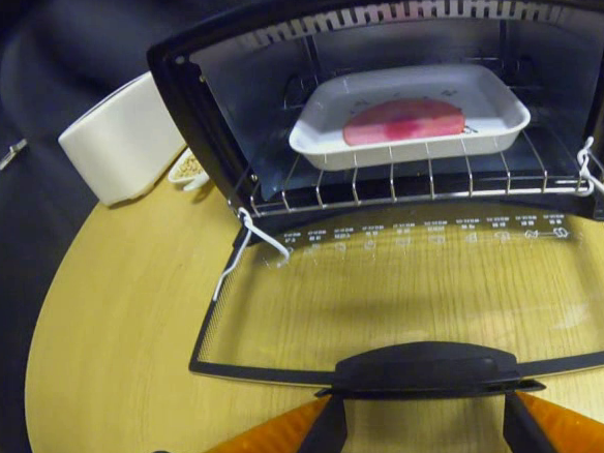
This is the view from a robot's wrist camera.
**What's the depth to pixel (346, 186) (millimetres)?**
It's 206 millimetres away.

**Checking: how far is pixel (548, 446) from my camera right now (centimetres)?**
Around 6.3 centimetres.

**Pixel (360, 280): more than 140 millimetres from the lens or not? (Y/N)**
Y

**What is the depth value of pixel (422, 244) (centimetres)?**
That's 22.0 centimetres.

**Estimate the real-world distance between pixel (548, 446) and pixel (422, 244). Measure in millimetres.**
171 millimetres

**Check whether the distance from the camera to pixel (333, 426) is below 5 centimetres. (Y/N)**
N

